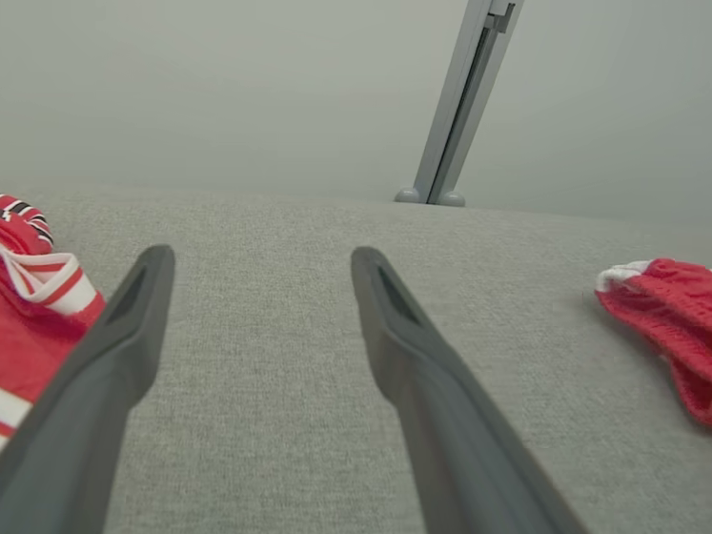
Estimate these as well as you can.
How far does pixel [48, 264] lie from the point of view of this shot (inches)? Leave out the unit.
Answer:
6.8
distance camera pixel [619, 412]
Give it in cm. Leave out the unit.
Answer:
24.1
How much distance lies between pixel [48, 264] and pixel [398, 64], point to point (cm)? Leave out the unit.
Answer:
53.4
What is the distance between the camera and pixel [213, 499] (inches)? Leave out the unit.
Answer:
6.5
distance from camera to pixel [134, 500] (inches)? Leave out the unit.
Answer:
6.2
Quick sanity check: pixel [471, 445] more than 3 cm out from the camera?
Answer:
yes
